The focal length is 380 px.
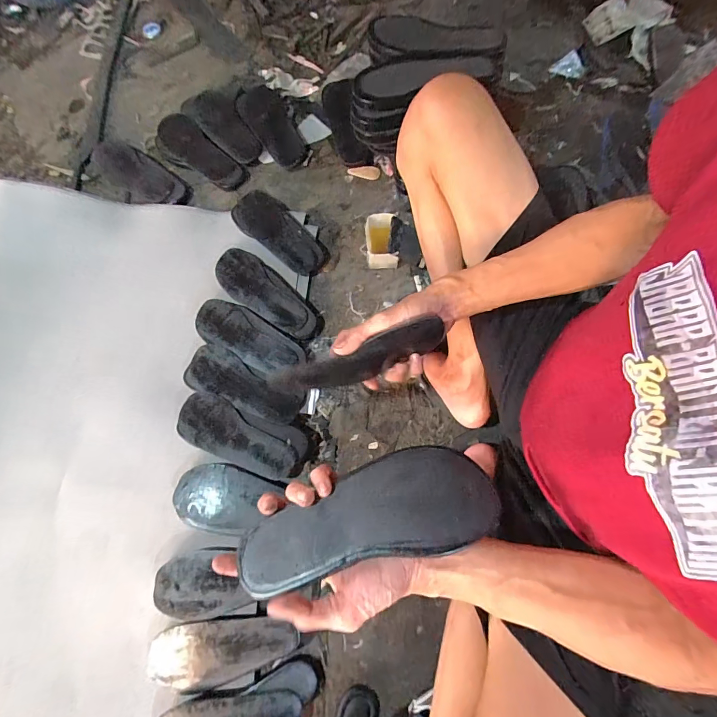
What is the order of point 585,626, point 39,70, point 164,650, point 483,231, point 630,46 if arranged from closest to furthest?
point 585,626
point 483,231
point 164,650
point 630,46
point 39,70

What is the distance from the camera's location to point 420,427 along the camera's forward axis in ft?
2.32

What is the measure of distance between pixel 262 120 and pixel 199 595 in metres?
0.99

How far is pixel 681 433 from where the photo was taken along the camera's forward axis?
238 mm

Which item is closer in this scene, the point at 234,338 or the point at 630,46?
the point at 234,338

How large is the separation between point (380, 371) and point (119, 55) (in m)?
1.20

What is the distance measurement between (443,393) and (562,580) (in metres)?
0.34

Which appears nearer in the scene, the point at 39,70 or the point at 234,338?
the point at 234,338

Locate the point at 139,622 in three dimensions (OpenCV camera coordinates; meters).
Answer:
(-0.350, 0.422, 0.606)

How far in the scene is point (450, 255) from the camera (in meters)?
0.52

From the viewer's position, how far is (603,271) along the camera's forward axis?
416mm

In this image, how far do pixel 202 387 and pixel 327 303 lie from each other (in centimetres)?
29.3

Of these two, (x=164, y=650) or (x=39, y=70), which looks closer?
(x=164, y=650)

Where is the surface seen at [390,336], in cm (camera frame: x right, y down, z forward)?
(3.7, -2.5, 44.0)

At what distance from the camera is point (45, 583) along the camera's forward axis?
2.112 ft

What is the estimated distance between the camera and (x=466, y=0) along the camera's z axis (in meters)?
0.98

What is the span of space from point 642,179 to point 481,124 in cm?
54.5

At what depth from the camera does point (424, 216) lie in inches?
20.42

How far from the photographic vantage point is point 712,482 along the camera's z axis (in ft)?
0.69

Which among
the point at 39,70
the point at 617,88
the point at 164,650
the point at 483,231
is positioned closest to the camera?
the point at 483,231

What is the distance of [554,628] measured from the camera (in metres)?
0.32

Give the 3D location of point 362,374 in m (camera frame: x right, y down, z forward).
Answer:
(0.005, 0.021, 0.498)

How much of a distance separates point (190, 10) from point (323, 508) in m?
1.37
